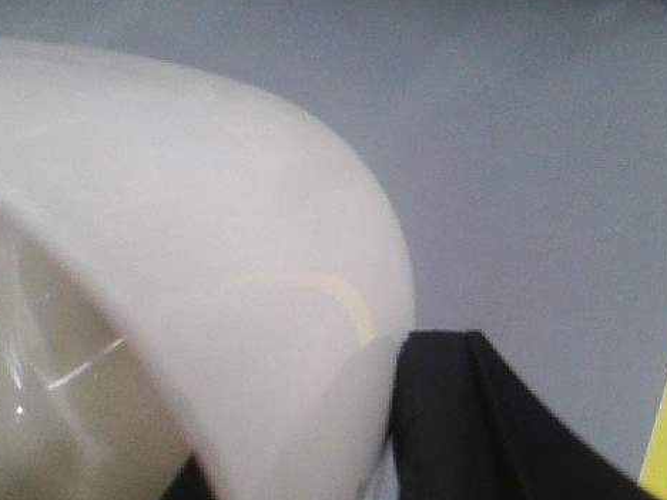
Input: Depth comparison between point <233, 279> and point <532, 299>: which is farther?
Output: point <532, 299>
Input: Estimate depth: point <143, 4>. (Unit: m) Leave out the unit.
Output: 1.98
Input: Tell me which of point <357, 475> and point <512, 346> is more distant from the lens.
Output: point <512, 346>
